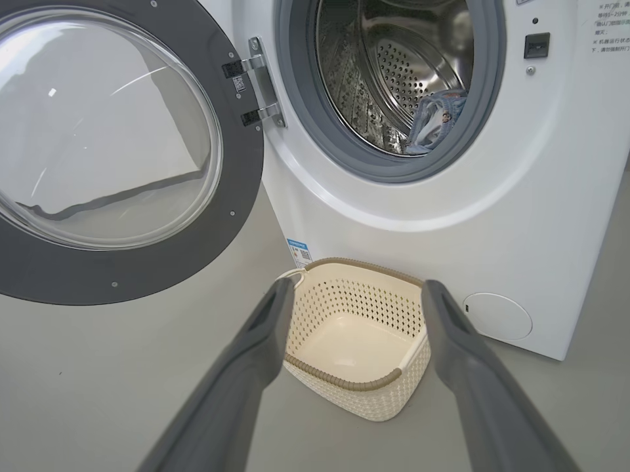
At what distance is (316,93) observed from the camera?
1.725 ft

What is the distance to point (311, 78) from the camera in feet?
1.68

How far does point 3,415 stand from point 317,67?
0.95m

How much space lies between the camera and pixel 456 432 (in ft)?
1.40

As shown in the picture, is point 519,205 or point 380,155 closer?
point 519,205

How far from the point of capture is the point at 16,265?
15.54 inches

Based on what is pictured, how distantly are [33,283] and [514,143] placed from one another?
0.58 meters

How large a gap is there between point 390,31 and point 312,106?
0.28 m

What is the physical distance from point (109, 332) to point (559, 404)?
3.160 feet

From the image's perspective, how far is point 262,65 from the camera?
50.0 centimetres

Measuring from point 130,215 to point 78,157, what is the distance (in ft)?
0.30

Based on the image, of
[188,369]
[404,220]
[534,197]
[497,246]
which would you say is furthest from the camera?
[188,369]

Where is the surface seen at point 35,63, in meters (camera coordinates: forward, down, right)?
(0.354, -0.182, -0.294)

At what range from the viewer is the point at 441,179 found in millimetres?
422

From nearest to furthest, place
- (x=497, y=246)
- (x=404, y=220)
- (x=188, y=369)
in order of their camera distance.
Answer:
(x=497, y=246)
(x=404, y=220)
(x=188, y=369)

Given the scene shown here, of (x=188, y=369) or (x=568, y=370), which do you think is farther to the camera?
(x=188, y=369)

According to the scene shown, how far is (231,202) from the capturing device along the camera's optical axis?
530mm

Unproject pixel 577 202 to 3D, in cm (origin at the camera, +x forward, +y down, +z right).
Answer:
(31.1, -3.6, 27.6)

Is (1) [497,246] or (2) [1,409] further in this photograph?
(2) [1,409]

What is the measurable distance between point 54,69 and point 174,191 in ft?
0.60

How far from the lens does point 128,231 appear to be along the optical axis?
18.13 inches

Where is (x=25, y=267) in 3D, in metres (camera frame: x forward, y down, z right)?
(0.401, 0.037, -0.338)

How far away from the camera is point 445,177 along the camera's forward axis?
417 millimetres
